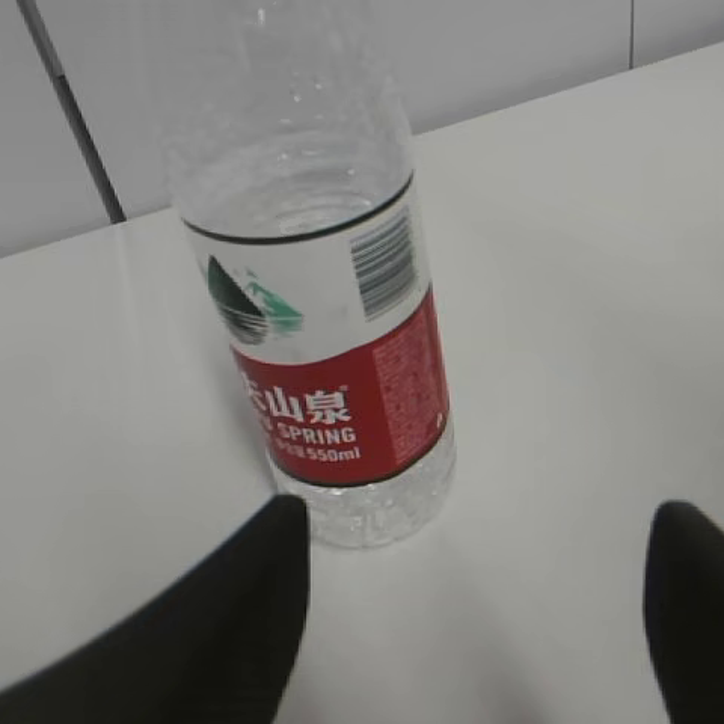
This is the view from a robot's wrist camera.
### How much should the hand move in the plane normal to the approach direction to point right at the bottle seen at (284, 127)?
0.046m left, then 0.060m up.

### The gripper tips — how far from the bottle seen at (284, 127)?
Roughly 0.107m.

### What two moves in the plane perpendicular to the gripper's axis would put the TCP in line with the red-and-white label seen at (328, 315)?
0.038m left, then 0.015m up.

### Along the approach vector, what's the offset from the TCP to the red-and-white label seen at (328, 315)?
Roughly 0.073m.

